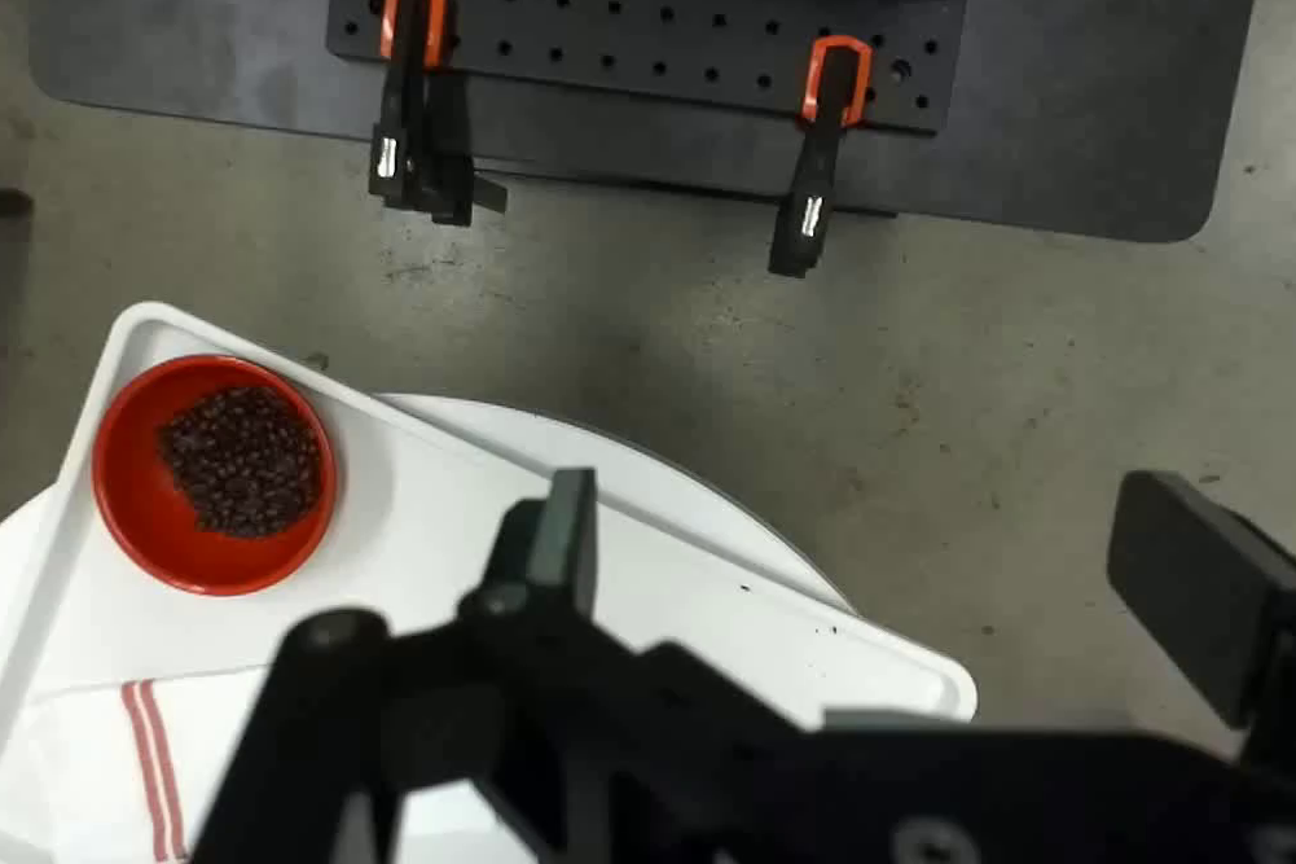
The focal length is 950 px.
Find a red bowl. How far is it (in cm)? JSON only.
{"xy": [212, 564], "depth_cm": 66.5}
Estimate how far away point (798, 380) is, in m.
1.427
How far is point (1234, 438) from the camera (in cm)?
140.7
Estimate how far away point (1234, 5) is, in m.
0.490
